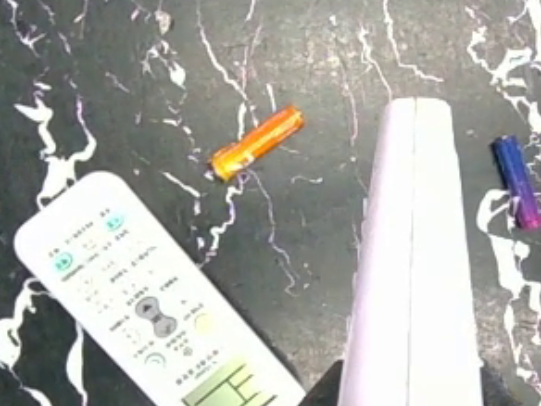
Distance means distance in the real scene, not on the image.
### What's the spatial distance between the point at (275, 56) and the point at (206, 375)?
roughly 13.6 centimeters

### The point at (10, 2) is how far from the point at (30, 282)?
roughly 11.1 centimeters

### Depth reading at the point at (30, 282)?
roughly 35.1 centimeters

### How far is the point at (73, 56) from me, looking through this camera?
roughly 34.8 centimeters

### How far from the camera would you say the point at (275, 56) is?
roughly 35.1 centimeters

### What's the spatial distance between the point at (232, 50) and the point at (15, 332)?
roughly 14.7 centimeters

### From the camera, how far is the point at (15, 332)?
roughly 35.2 centimeters

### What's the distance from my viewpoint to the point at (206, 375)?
roughly 33.5 centimeters

